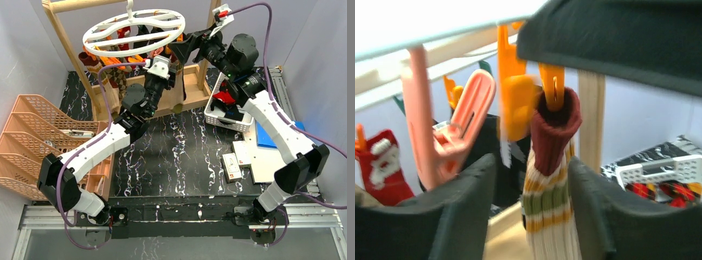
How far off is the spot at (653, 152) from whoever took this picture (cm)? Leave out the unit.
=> 74.0
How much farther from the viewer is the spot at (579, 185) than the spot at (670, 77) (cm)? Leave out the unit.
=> 5.5
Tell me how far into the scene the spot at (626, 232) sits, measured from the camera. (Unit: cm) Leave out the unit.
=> 6.1
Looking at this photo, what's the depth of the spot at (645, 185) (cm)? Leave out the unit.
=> 58.1
